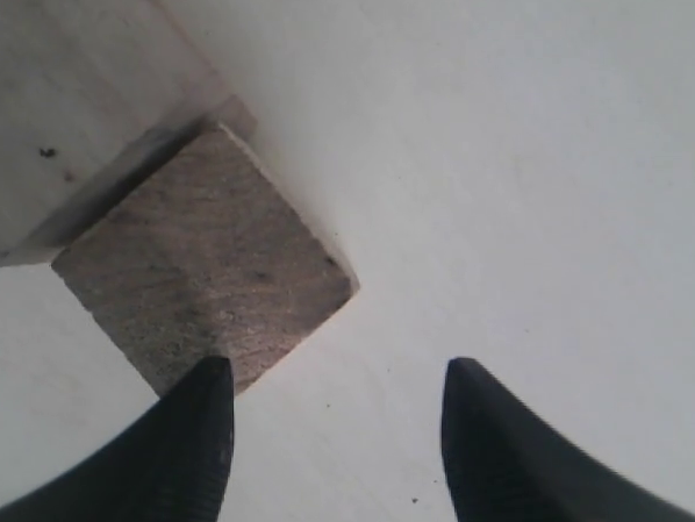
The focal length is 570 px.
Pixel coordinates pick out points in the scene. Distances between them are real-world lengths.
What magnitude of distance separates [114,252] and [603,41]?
0.15 metres

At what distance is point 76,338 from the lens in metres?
0.18

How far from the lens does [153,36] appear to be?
4.30 inches

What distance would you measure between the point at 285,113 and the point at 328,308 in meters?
0.08

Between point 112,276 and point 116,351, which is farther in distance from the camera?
point 116,351

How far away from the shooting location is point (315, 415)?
178 millimetres

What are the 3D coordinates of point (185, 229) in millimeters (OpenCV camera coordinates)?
(-33, -6, 115)

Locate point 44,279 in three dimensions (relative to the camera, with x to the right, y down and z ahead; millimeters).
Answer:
(-93, 6, 175)

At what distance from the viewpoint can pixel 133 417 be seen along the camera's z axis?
17.8 cm

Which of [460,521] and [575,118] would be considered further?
[575,118]

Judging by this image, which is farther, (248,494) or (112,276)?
(248,494)

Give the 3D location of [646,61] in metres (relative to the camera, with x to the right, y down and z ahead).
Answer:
(0.088, -0.059, 0.169)

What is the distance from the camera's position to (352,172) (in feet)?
0.56

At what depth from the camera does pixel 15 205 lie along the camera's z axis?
11.1 cm

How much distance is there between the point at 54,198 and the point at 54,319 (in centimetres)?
7.9

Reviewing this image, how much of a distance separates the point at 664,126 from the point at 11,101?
170 mm

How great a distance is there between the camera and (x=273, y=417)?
0.583 feet

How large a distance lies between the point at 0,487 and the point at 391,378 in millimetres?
126

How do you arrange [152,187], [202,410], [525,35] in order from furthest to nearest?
[525,35] > [152,187] > [202,410]

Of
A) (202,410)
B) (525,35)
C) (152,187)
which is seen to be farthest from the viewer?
(525,35)

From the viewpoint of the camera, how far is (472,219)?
173 millimetres

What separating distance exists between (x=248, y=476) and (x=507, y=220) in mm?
111

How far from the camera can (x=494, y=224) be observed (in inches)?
6.80
